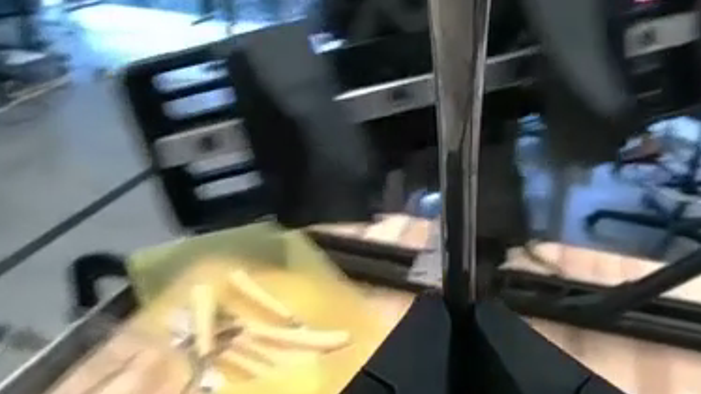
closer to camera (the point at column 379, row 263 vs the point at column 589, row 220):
point at column 379, row 263
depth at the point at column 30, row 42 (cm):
467
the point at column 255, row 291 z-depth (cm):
72
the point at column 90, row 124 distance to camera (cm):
360
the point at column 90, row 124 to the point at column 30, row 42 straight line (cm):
155
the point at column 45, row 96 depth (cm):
397
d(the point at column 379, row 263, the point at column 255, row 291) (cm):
16
